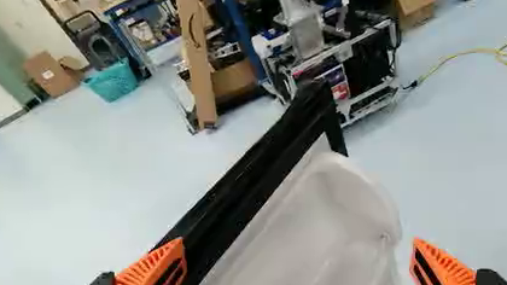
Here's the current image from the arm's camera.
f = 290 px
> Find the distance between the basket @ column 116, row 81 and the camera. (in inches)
137.8 in
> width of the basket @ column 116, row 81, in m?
0.483 m
